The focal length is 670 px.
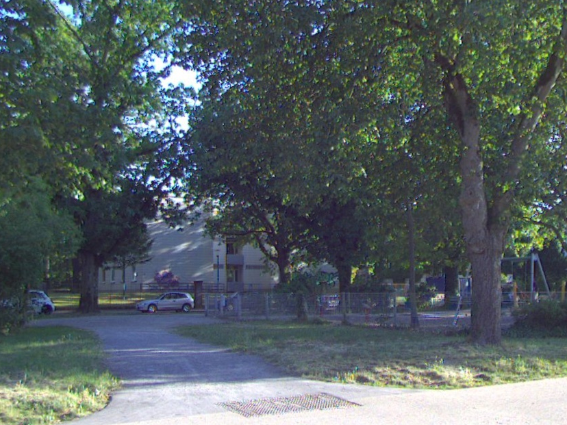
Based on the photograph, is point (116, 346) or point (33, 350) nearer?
point (33, 350)

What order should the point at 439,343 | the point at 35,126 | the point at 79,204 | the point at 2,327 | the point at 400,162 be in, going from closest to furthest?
the point at 35,126, the point at 439,343, the point at 400,162, the point at 2,327, the point at 79,204

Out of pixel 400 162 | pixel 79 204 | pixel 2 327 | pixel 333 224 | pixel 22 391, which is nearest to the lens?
pixel 22 391

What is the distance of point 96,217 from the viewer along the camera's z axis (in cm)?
2919

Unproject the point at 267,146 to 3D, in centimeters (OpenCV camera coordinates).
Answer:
(-30, -118, 1276)

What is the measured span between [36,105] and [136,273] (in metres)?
57.0

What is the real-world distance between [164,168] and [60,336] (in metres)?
14.6

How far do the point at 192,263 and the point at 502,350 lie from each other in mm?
55765

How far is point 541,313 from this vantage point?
1766 centimetres

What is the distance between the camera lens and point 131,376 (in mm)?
9739

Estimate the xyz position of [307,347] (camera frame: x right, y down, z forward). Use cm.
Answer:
(45, 244, 1251)

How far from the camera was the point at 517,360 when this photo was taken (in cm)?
1144

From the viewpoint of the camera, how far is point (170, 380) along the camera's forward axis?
9527 mm

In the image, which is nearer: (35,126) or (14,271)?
(35,126)

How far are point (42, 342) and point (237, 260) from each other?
59.9m

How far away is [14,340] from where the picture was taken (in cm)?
1482

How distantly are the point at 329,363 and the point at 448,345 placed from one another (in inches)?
103

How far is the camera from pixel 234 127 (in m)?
13.1

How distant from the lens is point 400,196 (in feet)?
67.5

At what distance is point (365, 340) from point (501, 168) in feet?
14.1

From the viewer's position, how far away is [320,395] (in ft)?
28.3

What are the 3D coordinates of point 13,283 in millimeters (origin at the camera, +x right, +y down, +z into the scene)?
(-8083, 2046, 19961)
